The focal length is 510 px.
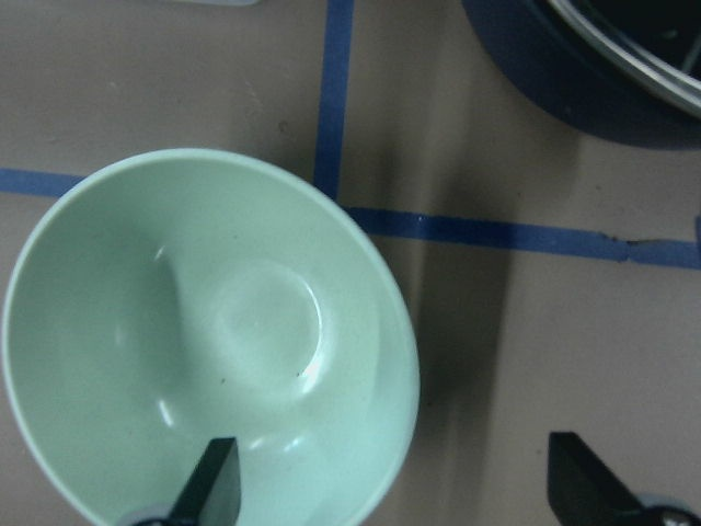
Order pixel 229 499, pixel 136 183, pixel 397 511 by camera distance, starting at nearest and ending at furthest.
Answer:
pixel 229 499 < pixel 136 183 < pixel 397 511

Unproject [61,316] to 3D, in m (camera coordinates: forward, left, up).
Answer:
(0.180, 0.103, -0.019)

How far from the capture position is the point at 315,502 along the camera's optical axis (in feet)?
0.57

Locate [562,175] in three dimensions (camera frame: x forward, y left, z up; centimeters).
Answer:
(18.4, -7.6, 3.2)

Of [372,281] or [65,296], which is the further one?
[65,296]

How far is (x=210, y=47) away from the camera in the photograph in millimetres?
195

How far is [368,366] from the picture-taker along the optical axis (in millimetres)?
179

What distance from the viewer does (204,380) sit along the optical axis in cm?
21.4

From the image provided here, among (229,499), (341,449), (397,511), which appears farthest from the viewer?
(397,511)

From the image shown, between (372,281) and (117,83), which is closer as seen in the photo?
(372,281)

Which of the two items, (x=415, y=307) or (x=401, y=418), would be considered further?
(x=415, y=307)

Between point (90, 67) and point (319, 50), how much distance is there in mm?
93

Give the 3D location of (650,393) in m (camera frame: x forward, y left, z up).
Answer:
(0.192, -0.112, -0.049)

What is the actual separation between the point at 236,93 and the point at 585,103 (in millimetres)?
125

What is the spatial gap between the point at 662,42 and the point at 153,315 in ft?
0.69

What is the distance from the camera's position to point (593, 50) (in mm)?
106

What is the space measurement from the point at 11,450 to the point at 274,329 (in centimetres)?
14.6

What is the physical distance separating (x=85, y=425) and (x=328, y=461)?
0.09 meters

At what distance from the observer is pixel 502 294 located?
0.635 ft

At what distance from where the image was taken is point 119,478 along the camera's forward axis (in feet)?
0.60

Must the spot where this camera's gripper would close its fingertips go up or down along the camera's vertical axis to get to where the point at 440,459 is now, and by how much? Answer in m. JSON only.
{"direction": "down", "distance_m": 0.022}

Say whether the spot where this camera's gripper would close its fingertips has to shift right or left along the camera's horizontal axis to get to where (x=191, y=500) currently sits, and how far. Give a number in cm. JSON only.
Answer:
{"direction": "left", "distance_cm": 4.7}

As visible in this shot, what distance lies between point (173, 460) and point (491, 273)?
140 mm

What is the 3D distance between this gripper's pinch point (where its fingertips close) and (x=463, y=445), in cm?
5.8

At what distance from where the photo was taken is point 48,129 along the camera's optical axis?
0.21 m

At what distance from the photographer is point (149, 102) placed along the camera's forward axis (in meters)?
0.20

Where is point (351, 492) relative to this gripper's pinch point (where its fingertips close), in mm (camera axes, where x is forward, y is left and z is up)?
(4, 12, -16)
